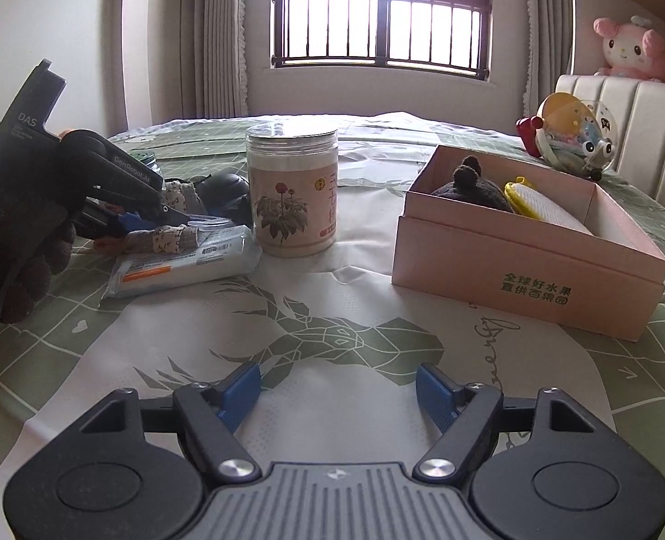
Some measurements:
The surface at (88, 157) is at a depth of 16.5 centimeters.
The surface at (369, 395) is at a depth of 15.2 centimeters.
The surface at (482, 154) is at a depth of 33.5 centimeters.
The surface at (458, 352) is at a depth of 17.4 centimeters.
